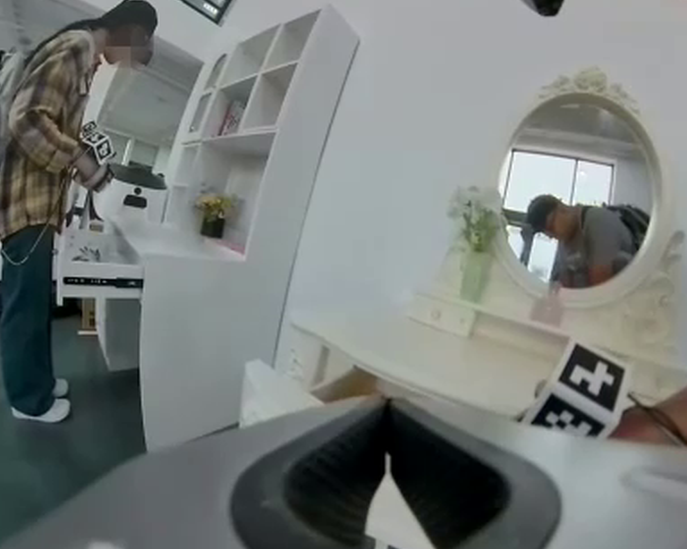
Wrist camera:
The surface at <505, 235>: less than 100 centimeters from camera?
yes
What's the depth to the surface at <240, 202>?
approx. 149.1 centimeters
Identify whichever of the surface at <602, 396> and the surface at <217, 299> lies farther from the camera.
the surface at <217, 299>
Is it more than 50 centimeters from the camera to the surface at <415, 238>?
yes
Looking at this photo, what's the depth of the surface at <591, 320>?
approx. 53.0 centimeters
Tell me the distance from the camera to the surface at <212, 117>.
approx. 137.4 centimeters
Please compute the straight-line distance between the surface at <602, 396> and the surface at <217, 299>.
approx. 104.7 centimeters
